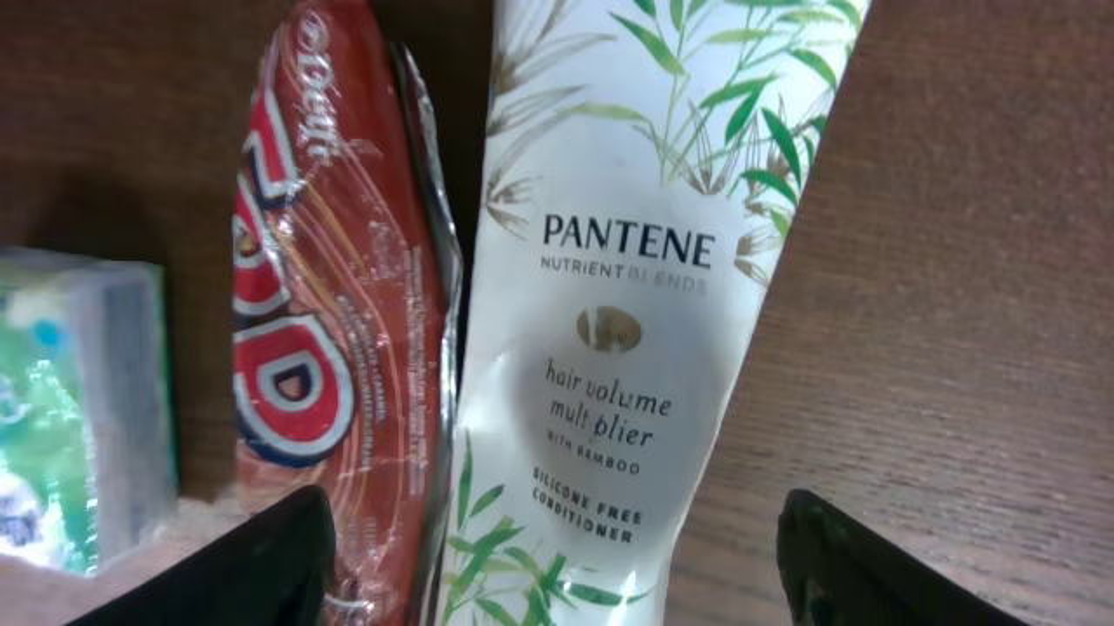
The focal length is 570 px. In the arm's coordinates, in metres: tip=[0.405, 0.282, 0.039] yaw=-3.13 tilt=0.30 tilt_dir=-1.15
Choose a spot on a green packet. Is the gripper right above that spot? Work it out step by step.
Green packet: pixel (87, 428)
Where the gripper would land: (574, 425)
Offset right in the picture ~ -0.105 m
Offset up in the picture ~ 0.003 m
Picture right, in the arm's axes = (cos(yaw), sin(yaw)) = (cos(-3.13), sin(-3.13)) = (-1.000, -0.012)
Picture up, in the arm's axes = (-sin(yaw), cos(yaw)) = (0.012, -1.000)
Move = offset right * picture right + offset up * picture up = -0.105 * (-1.000, -0.012) + 0.003 * (0.012, -1.000) = (0.105, -0.002) m
Target = tip + move = (0.405, 0.282) + (0.105, -0.002) = (0.510, 0.280) m
Length of the move = sqrt(0.105**2 + (-0.002)**2) = 0.105 m
Lined up (within 0.02 m)? 0.105 >= 0.02, so no
